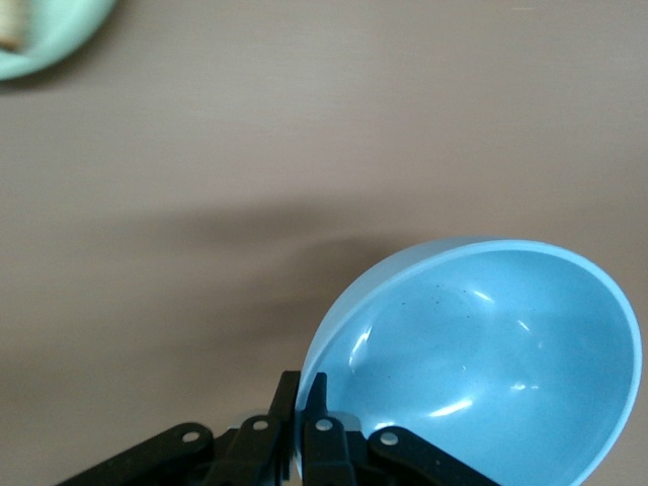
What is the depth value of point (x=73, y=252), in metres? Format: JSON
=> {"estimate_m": 0.266}
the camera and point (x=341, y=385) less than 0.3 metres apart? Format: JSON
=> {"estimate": true}
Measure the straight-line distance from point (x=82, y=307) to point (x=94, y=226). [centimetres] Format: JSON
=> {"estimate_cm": 5.9}
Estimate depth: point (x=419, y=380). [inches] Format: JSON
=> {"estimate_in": 7.2}
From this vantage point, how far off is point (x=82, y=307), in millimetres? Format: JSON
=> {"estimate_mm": 275}
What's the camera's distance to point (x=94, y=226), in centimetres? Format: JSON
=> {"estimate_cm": 26.4}
